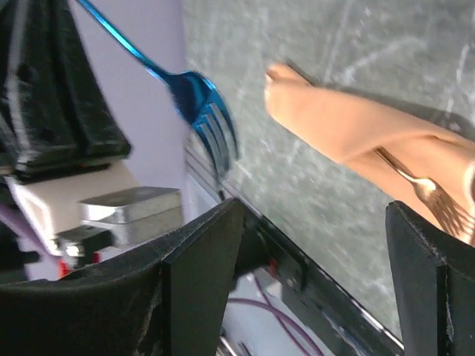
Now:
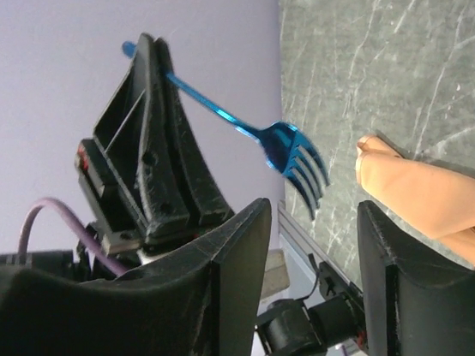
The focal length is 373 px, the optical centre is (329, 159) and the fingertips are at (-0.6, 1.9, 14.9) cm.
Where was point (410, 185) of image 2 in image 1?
[319, 112]
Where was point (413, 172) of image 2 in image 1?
[323, 100]
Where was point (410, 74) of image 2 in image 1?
out of view
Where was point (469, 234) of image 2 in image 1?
[372, 155]
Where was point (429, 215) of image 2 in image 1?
[337, 140]
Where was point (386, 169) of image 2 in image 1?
[296, 97]
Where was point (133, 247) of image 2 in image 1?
[1, 173]
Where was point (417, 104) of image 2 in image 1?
[328, 30]
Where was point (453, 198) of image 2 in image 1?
[360, 123]
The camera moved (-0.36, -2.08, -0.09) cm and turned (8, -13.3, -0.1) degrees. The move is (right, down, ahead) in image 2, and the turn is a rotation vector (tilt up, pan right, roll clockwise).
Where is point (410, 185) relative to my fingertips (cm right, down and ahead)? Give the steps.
In image 1: (319, 112)
Lens distortion: small
Without the rotation = (319, 112) rotated by (-8, 13.3, 0.1) degrees = (407, 164)
Disparity in y = 164 - 185 = -21 px
Pixels from centre = 164 - 159 = 5 px
Depth = (focal length * move down - pixels from centre * move ahead) / disparity = (373 * (-2.08) - 5 * (-0.09)) / (-21) = (-775.84 - (-0.45)) / (-21) = -775.39 / (-21) = 36.9 cm
Right of the camera = (x - centre x) * depth / focal length = (410 - 329) * 36.9 / 373 = 8.0 cm
Down from the camera = (y - centre y) * depth / focal length = (185 - 159) * 36.9 / 373 = 2.6 cm
From the fingertips = (right, down, depth) - fingertips = (8.0, 2.6, 36.9) - (-0.6, 1.9, 14.9) = (8.6, 0.7, 22.0) cm
Is that point where the fingertips would close? no
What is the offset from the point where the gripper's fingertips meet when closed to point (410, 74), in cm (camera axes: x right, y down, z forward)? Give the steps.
In image 1: out of view, so can't triangulate
Depth by eye ~ 38.0 cm
Right of the camera = (x - centre x) * depth / focal length = (410 - 329) * 38.0 / 373 = 8.3 cm
Down from the camera = (y - centre y) * depth / focal length = (74 - 159) * 38.0 / 373 = -8.7 cm
From the fingertips = (right, down, depth) - fingertips = (8.3, -8.7, 38.0) - (-0.6, 1.9, 14.9) = (8.9, -10.6, 23.1) cm
Is that point where the fingertips would close? no
